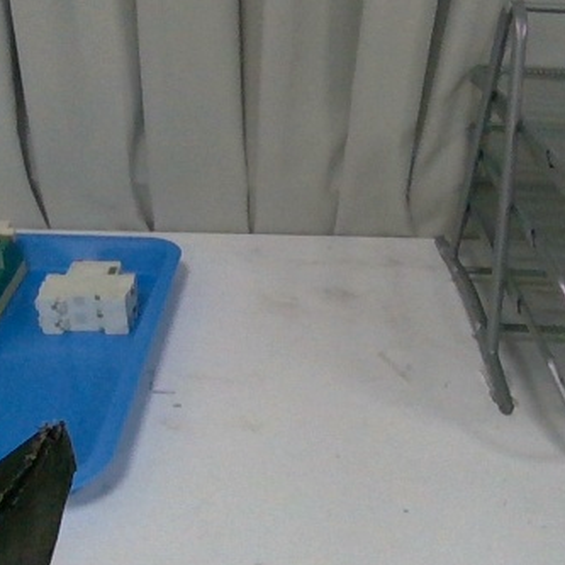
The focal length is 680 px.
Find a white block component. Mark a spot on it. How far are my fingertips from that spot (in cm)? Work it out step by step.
Where the fingertips would meet: at (333, 434), depth ~ 10.2 cm
White block component: at (92, 297), depth ~ 56.8 cm
Ahead = object depth - fingertip depth = 56.8 - 10.2 = 46.6 cm
Right of the fingertips ~ -16.1 cm
Down from the fingertips ~ -1.6 cm
Distance = sqrt(ahead**2 + right**2 + down**2) = sqrt(46.6**2 + (-16.1)**2 + (-1.6)**2) = 49.3 cm
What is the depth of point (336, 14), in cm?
62.8
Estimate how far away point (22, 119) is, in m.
0.697
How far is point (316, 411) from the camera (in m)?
0.505
